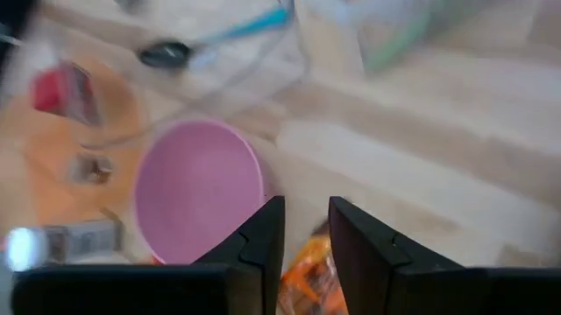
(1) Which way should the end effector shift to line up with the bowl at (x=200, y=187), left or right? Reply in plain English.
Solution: With the gripper as reference, the bowl at (x=200, y=187) sits to the left.
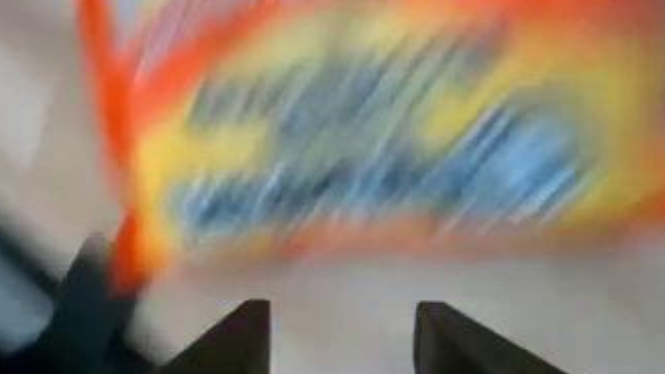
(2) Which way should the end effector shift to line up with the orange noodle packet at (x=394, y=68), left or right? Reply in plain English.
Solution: With the gripper as reference, the orange noodle packet at (x=394, y=68) sits to the right.
